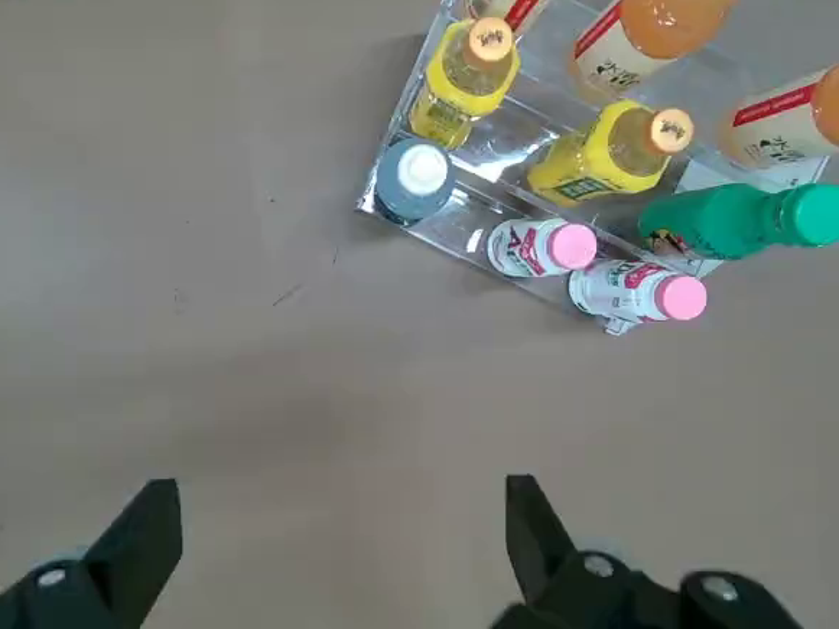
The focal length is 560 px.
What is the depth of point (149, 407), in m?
0.674
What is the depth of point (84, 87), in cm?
65.1
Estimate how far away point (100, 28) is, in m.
0.648
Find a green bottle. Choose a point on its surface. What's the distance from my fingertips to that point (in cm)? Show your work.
Where the fingertips would meet: at (348, 480), depth ≈ 15.6 cm
Green bottle: at (728, 221), depth ≈ 45.1 cm
Ahead = object depth − fingertip depth = 45.1 − 15.6 = 29.5 cm
Right of the fingertips ≈ 29.3 cm
Down from the fingertips ≈ -10.7 cm
Straight-line distance = √(ahead² + right² + down²) = √(29.5² + 29.3² + (-10.7)²) = 42.9 cm
